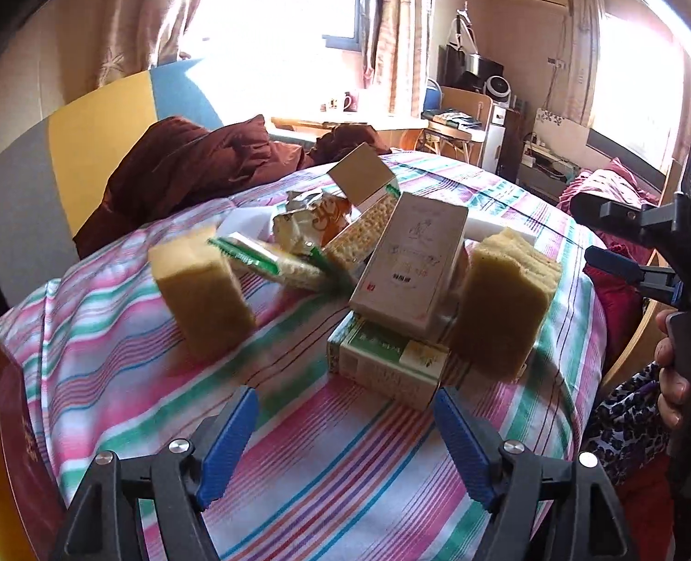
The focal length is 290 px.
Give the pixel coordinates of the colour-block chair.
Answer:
(97, 131)

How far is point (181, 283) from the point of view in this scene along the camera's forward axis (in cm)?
14.0

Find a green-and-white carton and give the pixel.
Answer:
(389, 362)

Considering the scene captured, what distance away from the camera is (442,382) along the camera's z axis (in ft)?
0.573

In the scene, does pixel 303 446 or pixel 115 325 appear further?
pixel 115 325

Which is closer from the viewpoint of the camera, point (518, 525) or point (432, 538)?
point (518, 525)

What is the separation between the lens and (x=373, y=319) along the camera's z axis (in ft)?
0.575

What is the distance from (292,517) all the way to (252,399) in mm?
71

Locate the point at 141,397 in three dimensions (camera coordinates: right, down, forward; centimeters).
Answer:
(-14.4, 7.8, 14.9)

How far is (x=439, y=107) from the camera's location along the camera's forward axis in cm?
174.2

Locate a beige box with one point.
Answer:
(414, 265)

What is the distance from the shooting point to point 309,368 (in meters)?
0.183

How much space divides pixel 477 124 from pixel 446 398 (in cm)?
205.3

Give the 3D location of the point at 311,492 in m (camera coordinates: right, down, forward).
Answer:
(-0.018, 0.109, 0.117)

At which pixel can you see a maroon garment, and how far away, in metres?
(190, 172), 0.340 metres

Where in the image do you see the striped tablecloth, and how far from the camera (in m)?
[305,487], 0.119 m

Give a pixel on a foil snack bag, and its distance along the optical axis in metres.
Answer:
[305,219], 0.245 metres

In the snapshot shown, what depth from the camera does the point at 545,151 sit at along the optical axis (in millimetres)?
1899

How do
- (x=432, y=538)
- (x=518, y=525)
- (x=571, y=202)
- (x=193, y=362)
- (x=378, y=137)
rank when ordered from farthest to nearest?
(x=378, y=137), (x=193, y=362), (x=571, y=202), (x=432, y=538), (x=518, y=525)

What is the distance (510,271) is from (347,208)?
16.9 cm

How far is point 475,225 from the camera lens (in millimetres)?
216

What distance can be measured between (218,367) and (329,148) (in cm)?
55.2

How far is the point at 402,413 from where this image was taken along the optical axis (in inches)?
6.18
